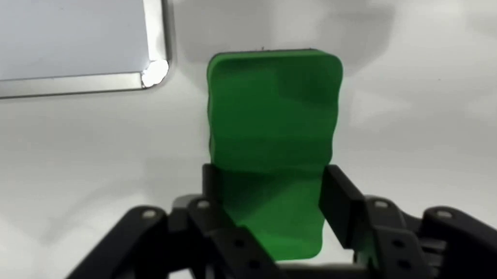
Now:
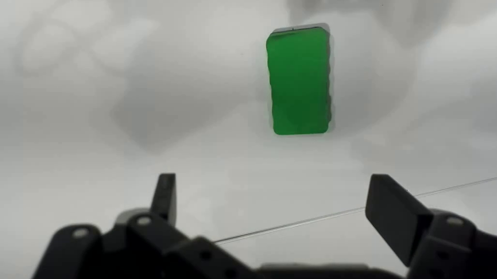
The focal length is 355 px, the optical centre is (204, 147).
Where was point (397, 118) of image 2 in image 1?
[466, 199]
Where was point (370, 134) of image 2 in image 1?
hidden
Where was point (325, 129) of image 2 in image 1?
hidden
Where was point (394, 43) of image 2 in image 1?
[453, 122]
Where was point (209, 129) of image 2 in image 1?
hidden
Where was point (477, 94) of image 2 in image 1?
out of view
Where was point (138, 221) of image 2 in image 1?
on the gripper
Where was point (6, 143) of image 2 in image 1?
out of view
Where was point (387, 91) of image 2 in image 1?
[451, 174]
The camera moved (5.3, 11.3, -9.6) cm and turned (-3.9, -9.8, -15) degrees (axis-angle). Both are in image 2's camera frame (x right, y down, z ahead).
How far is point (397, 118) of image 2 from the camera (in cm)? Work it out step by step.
In image 1: (466, 199)
Lens distortion: small
With the camera's turn undone = (466, 199) rotated by (3.9, 9.8, 15) degrees = (544, 264)
Parallax in x = 544 - 397 = 147 px
Pixels from centre = 544 - 204 = 340 px
Depth = (focal length × move right - pixels from centre × move ahead) / parallax = (355 × 5.3 - 340 × (-9.6)) / 147 = (1881.5 - (-3264)) / 147 = 5145.5 / 147 = 35.0 cm
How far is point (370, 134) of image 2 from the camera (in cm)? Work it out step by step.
In image 1: hidden, so can't triangulate
Depth ≈ 36.4 cm
